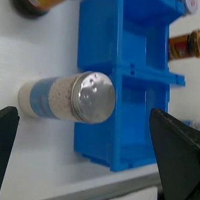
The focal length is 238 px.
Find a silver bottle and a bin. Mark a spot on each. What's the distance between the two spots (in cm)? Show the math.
Silver bottle: at (68, 98), depth ≈ 26.4 cm
Bin: at (134, 30), depth ≈ 55.2 cm
Gap across the image ≈ 19.1 cm
Depth gap = 55.2 - 26.4 = 28.8 cm
Straight-line distance = √(gap across the image² + depth gap²) = √(19.1² + 28.8²) = 34.6 cm
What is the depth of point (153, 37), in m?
0.563
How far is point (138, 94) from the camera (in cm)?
54.5
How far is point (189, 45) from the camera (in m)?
0.528
